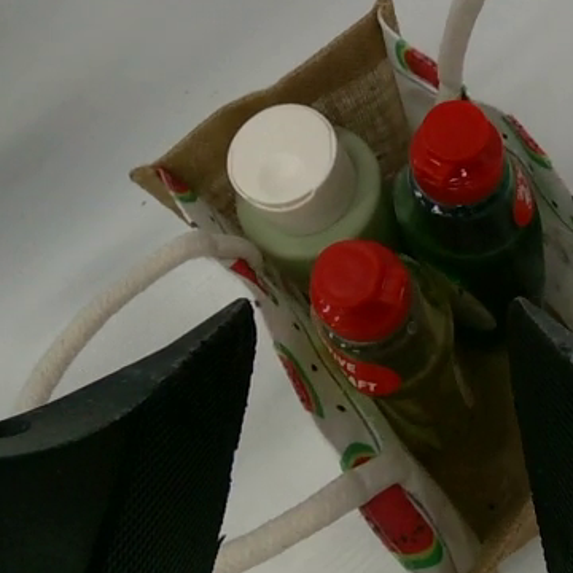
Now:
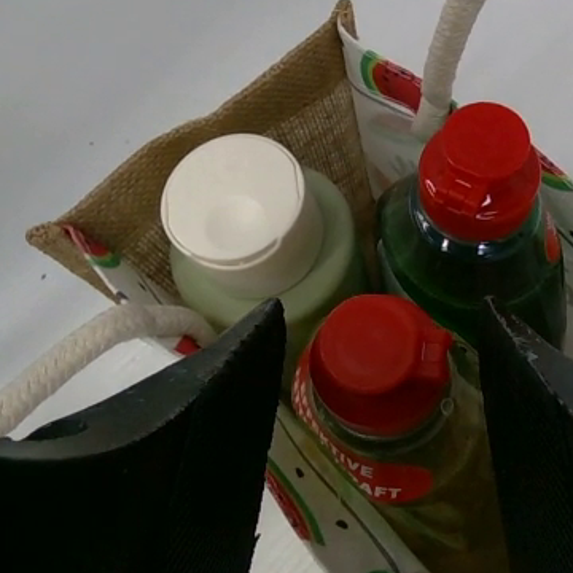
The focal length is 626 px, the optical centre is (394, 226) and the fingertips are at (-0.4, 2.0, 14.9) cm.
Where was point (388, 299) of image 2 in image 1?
[367, 243]
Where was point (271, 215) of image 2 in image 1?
[309, 171]
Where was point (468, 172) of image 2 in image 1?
[438, 155]
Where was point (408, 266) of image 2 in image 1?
[410, 219]
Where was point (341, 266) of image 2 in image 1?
[368, 212]
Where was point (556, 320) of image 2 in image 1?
[534, 274]
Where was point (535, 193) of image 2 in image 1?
[503, 172]
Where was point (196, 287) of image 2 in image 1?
[251, 222]
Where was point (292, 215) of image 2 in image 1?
[324, 172]
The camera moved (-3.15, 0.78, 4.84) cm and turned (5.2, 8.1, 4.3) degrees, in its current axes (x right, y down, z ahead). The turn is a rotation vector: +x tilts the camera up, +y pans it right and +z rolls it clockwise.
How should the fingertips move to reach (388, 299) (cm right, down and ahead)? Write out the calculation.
Match in image 1: (367, 243)
Lens distortion: small
Without the rotation = (367, 243) rotated by (-5.2, -8.1, -4.3) degrees = (280, 306)
Shift in x = 280 − 388 = -108 px
Pixels from centre = 280 − 394 = -114 px
Depth = (focal length × move right − pixels from centre × move ahead) / shift = (626 × (-3.15) − (-114) × 4.84) / (-108) = (-1971.9 − (-551.76)) / (-108) = -1420.14 / (-108) = 13.1 cm
Right of the camera = (x − centre x) × depth / focal length = (388 − 394) × 13.1 / 626 = -0.1 cm
Down from the camera = (y − centre y) × depth / focal length = (299 − 226) × 13.1 / 626 = 1.5 cm
From the fingertips = (right, down, depth) − fingertips = (-0.1, 1.5, 13.1) − (-0.4, 2.0, 14.9) = (0.3, -0.5, -1.8) cm
Is that point where the fingertips would close? maybe
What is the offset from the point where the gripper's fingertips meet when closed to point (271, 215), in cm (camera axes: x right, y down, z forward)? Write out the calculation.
Match in image 1: (309, 171)
Lens distortion: small
Without the rotation = (309, 171) rotated by (-5.2, -8.1, -4.3) degrees = (215, 237)
Shift in x = 215 − 271 = -56 px
Pixels from centre = 215 − 394 = -179 px
Depth = (focal length × move right − pixels from centre × move ahead) / shift = (626 × (-3.15) − (-179) × 4.84) / (-56) = (-1971.9 − (-866.36)) / (-56) = -1105.54 / (-56) = 19.7 cm
Right of the camera = (x − centre x) × depth / focal length = (271 − 394) × 19.7 / 626 = -3.9 cm
Down from the camera = (y − centre y) × depth / focal length = (215 − 226) × 19.7 / 626 = -0.3 cm
From the fingertips = (right, down, depth) − fingertips = (-3.9, -0.3, 19.7) − (-0.4, 2.0, 14.9) = (-3.5, -2.3, 4.8) cm
Is that point where the fingertips would close? no
